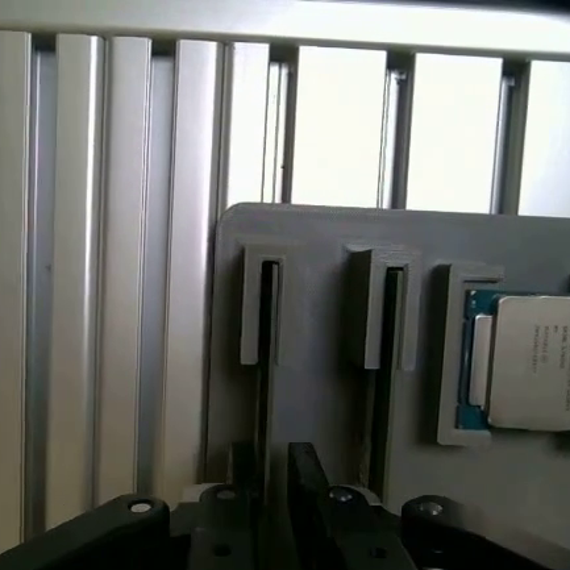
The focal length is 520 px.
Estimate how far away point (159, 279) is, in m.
0.182
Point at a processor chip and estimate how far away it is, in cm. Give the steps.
Location: (553, 341)
Opposite edges: (545, 431), (556, 297)
Apparent size = sqrt((556 - 545)^2 + (431 - 297)^2) = 134 px
Physical size: about 4.2 cm
Depth = focal length * physical size / apparent size = 520 * 4.2 / 134 = 16.3 cm
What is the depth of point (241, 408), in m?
0.179
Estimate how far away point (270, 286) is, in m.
0.154
